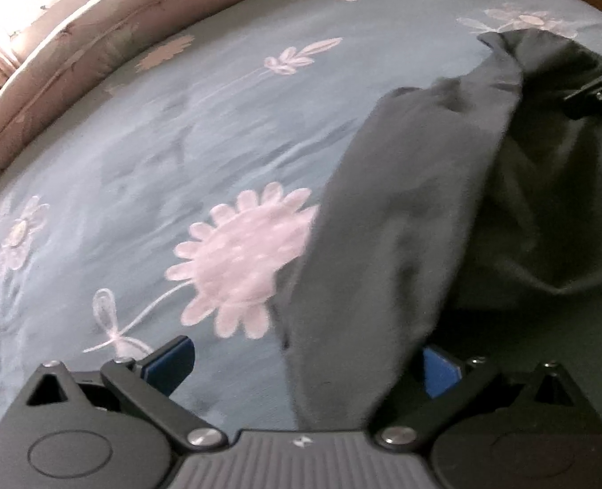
the point at column 205, row 224 depth value: 294 mm
the point at column 249, row 135 camera distance: 343 mm
the point at column 181, row 111 depth estimate: 418 mm
the point at column 344, row 122 depth from viewpoint: 312 mm
the point at column 264, row 160 camera distance: 316 mm
d(the point at column 249, row 135, the point at column 424, row 7): 386 mm
